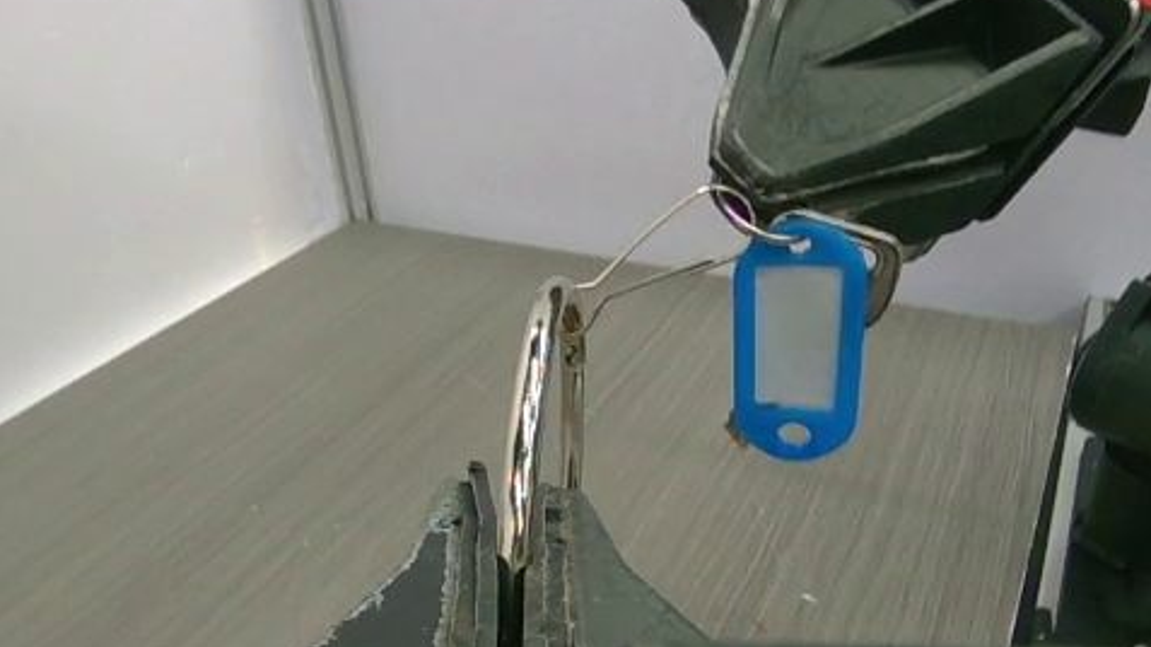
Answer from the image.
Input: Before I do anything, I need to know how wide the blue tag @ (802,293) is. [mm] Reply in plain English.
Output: The blue tag @ (802,293) is roughly 21 millimeters across.
